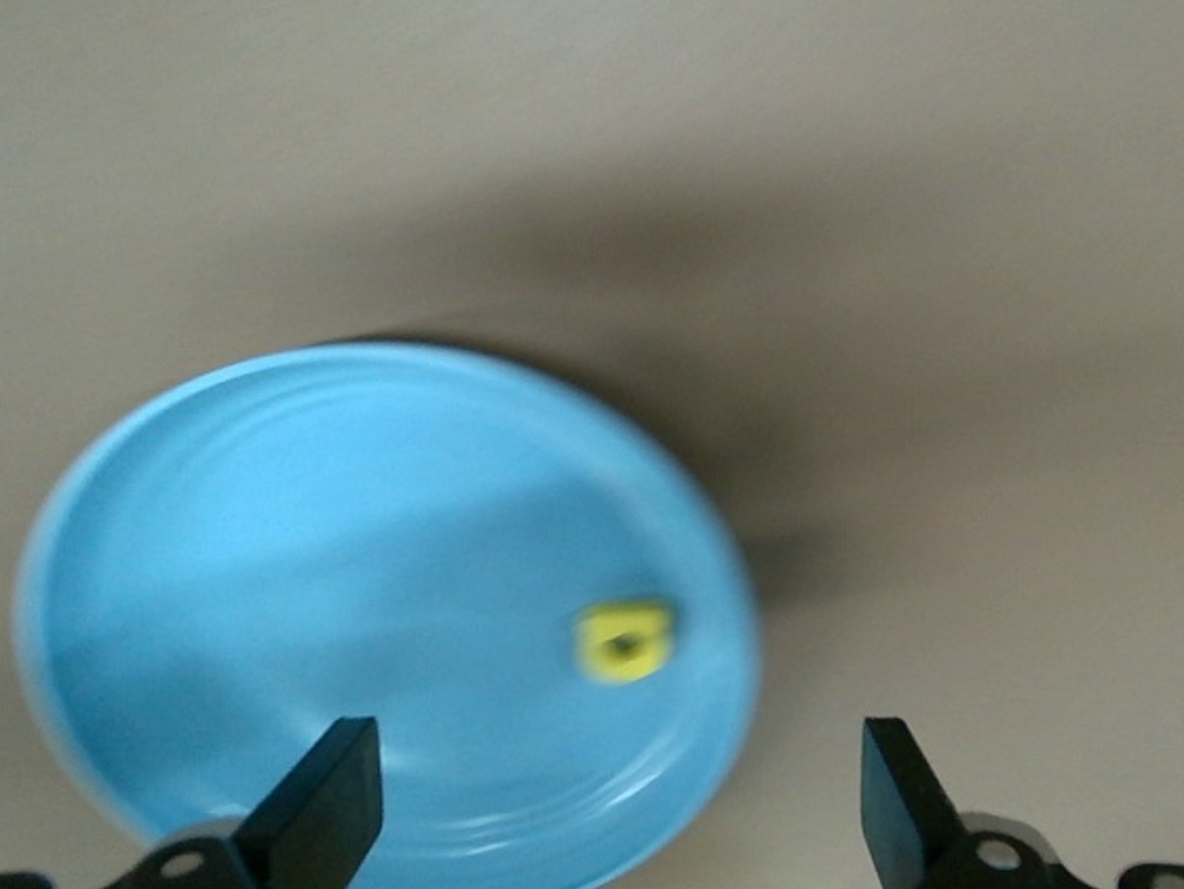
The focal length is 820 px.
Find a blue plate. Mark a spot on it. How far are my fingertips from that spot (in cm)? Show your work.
Where the fingertips would meet: pixel (624, 734), depth ≈ 16.4 cm
Blue plate: pixel (186, 545), depth ≈ 23.1 cm
Ahead = object depth − fingertip depth = 23.1 − 16.4 = 6.7 cm
Right of the fingertips ≈ -12.9 cm
Down from the fingertips ≈ -2.8 cm
Distance = √(ahead² + right² + down²) = √(6.7² + (-12.9)² + (-2.8)²) = 14.8 cm
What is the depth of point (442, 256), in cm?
21.3
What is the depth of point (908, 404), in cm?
23.8
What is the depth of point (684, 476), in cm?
24.0
